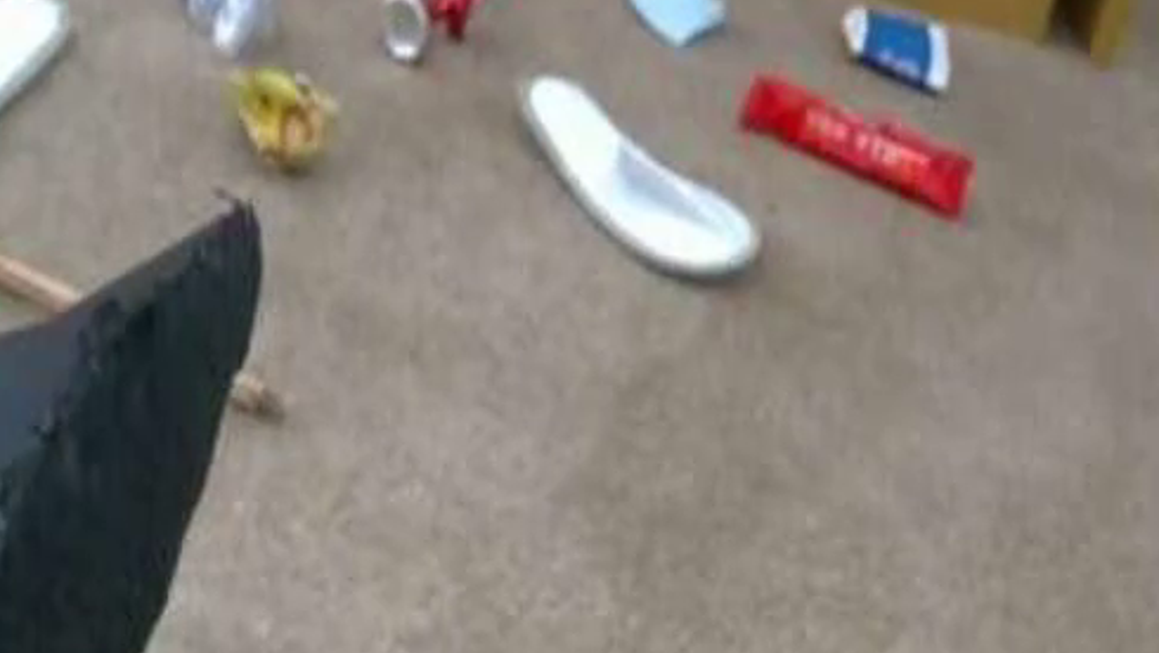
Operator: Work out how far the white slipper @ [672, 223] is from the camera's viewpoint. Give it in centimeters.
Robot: 94.5
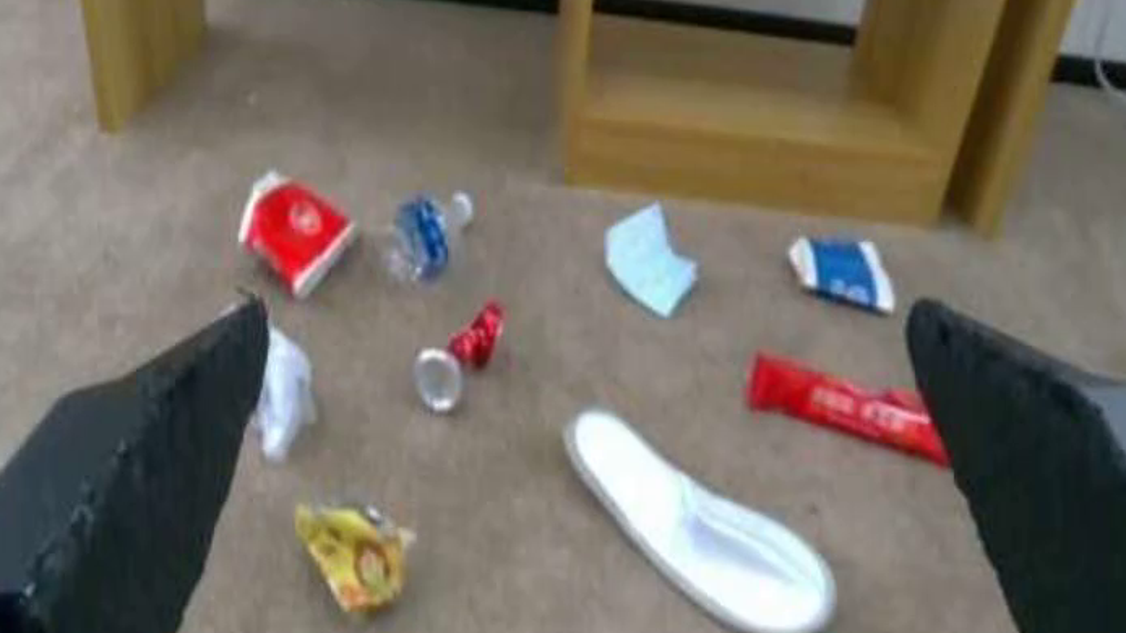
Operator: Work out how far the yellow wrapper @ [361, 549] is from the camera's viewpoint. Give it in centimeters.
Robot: 62.6
